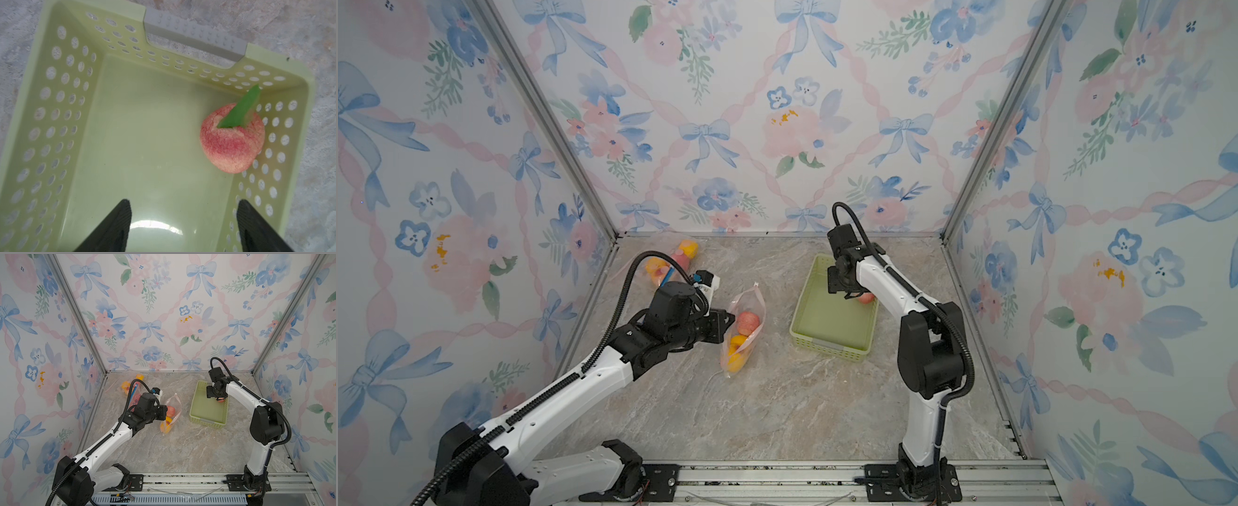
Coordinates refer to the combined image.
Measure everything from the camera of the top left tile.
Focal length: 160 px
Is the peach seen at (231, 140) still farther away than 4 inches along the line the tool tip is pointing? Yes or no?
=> no
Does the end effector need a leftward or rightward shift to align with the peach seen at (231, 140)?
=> right
